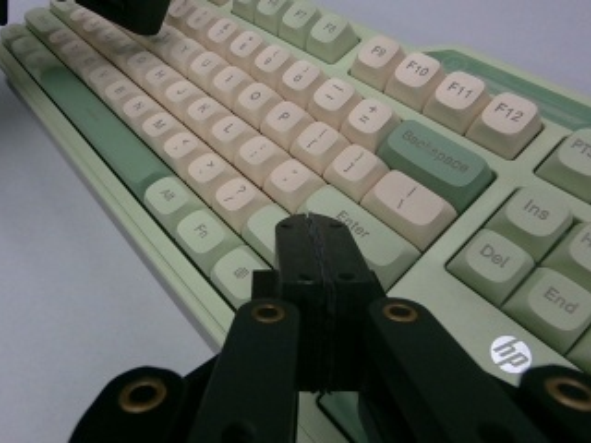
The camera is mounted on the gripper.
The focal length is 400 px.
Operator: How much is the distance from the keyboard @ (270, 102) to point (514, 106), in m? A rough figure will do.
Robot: 0.09 m
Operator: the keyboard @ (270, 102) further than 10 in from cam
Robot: No
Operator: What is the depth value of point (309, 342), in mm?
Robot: 75 mm
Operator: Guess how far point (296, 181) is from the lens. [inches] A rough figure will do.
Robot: 6 in
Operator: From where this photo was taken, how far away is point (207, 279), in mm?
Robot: 139 mm
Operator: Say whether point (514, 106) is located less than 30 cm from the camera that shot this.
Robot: Yes
